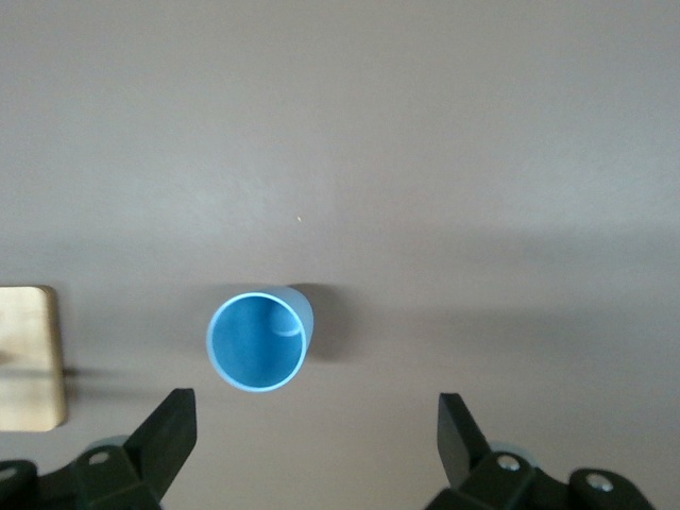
The side of the gripper that the cup @ (260, 329) is on is the left.
The forward offset of the cup @ (260, 329) from the gripper's fingertips along the approach axis is 0.241 metres.
